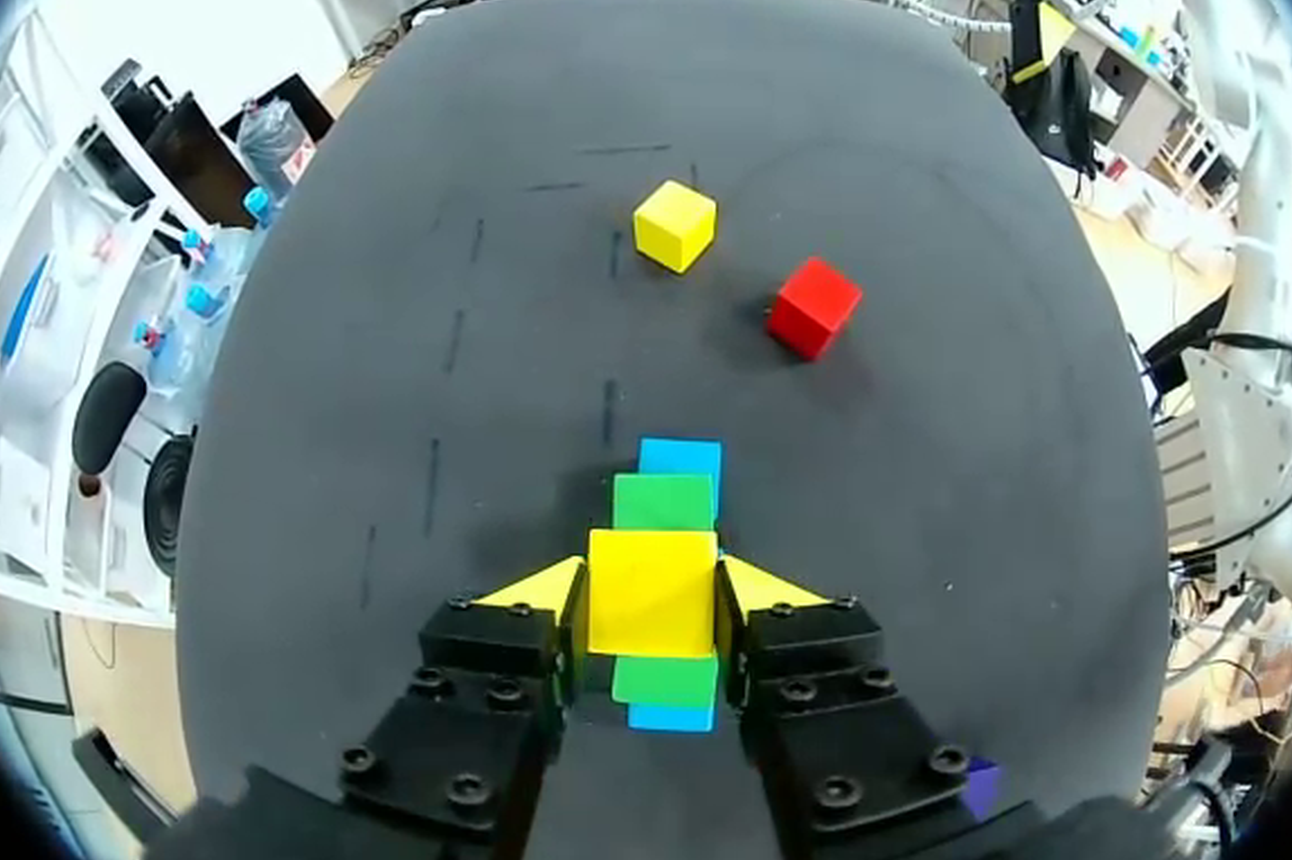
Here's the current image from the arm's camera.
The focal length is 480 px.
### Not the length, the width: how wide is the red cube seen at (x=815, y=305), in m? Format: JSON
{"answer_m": 0.032}

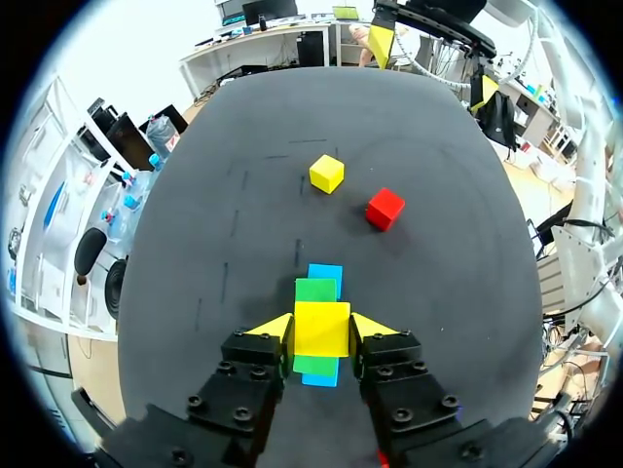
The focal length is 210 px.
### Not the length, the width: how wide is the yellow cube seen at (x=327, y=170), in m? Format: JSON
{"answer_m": 0.038}

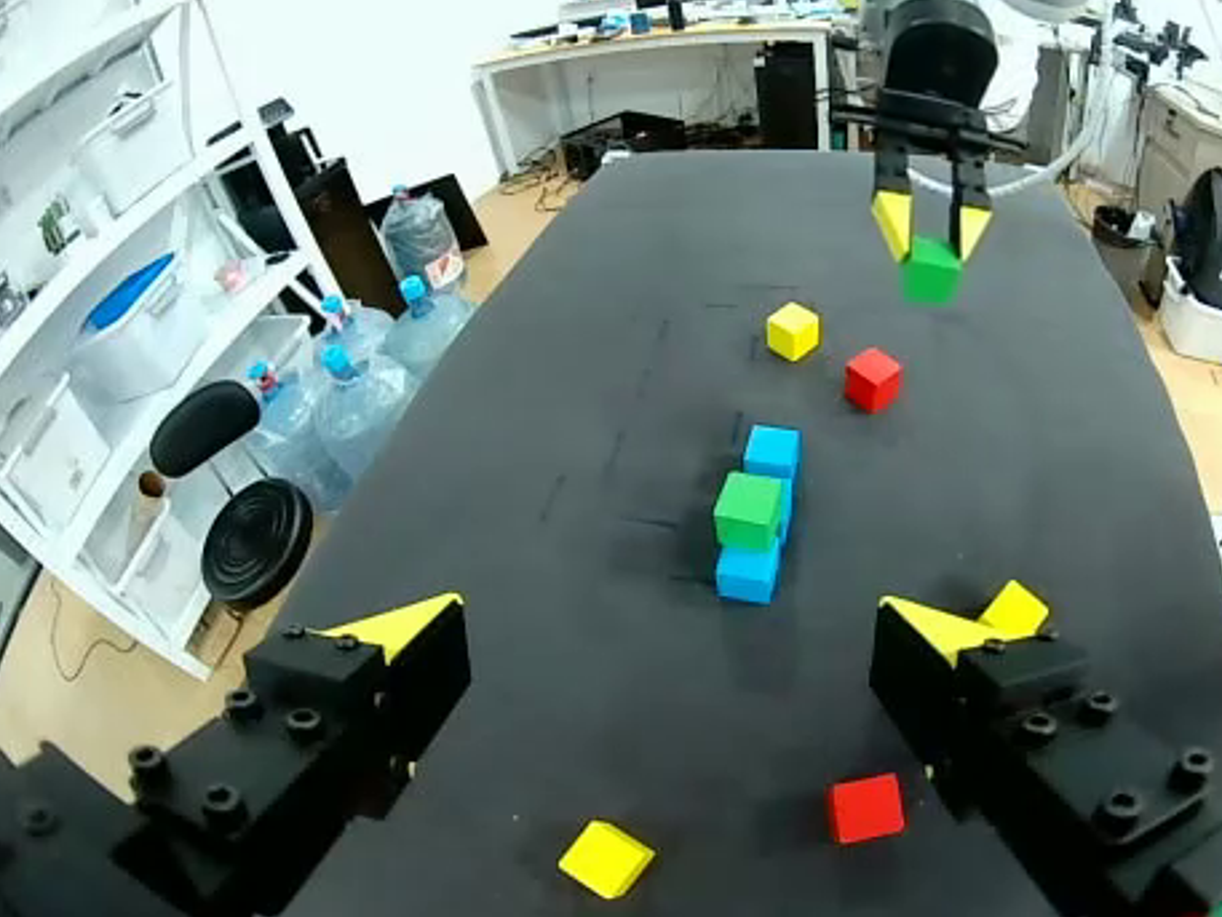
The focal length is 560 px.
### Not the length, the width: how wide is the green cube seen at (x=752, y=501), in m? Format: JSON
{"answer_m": 0.035}

